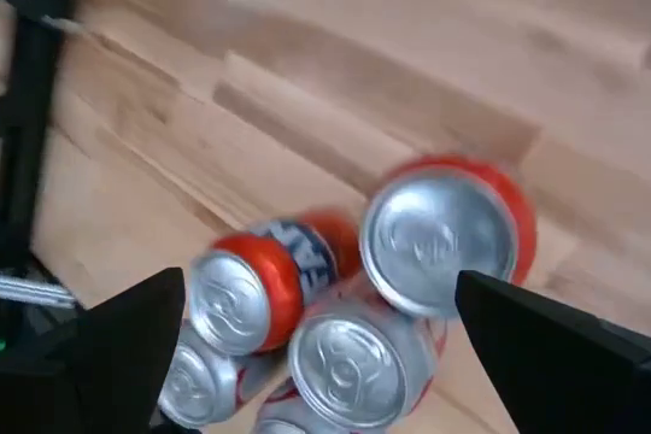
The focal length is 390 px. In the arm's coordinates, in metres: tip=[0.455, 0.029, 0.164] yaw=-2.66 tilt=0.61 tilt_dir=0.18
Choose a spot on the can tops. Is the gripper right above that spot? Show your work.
Can tops: at (449, 235)
Spot straight below the gripper: (389, 247)
Error right in the image ≈ 0.021 m
Error up in the image ≈ 0.007 m
Image right, in the arm's axes = (cos(yaw), sin(yaw)) = (cos(-2.66), sin(-2.66)) = (-0.886, -0.463)
Image up, in the arm's axes = (-sin(yaw), cos(yaw)) = (0.463, -0.886)
Move = error right × image right + error up × image up = 0.021 × (-0.886, -0.463) + 0.007 × (0.463, -0.886) = (-0.015, -0.016) m
New position = tip + move = (0.455, 0.029) + (-0.015, -0.016) = (0.440, 0.013) m
Distance to move = √((-0.015)² + (-0.016)²) = 0.022 m
Lined up (within 0.02 m)? 0.022 ≥ 0.02, so no
